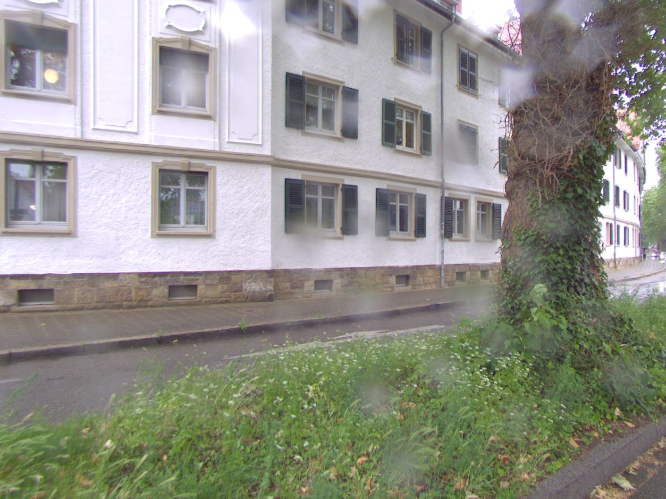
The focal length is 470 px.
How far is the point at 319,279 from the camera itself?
14157 millimetres

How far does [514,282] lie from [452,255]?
44.4 ft

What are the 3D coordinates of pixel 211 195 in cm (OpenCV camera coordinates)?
(-315, -135, 1236)

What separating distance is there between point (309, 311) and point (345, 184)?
493 cm

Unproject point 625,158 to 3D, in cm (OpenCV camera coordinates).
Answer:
(2396, -716, 3708)

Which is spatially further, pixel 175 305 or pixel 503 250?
pixel 175 305

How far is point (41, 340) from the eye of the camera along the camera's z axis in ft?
26.2

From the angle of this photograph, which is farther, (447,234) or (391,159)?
(447,234)

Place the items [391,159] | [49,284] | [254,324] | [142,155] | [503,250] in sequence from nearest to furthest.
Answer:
[503,250] → [254,324] → [49,284] → [142,155] → [391,159]

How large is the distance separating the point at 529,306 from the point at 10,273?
434 inches

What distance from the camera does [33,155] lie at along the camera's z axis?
10944 millimetres

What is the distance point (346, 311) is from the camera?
1097 cm

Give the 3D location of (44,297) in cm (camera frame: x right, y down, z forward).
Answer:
(-660, 106, 1117)

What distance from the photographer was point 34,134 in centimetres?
1087

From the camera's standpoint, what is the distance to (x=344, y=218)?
14488mm

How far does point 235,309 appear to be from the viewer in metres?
11.4

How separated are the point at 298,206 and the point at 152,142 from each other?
13.5 ft

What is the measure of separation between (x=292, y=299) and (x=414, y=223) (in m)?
5.67

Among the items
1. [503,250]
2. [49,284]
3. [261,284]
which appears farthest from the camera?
[261,284]

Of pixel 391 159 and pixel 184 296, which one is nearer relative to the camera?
pixel 184 296

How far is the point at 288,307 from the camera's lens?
38.0 feet

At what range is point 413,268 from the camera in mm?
16506

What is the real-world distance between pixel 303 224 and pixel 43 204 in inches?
252
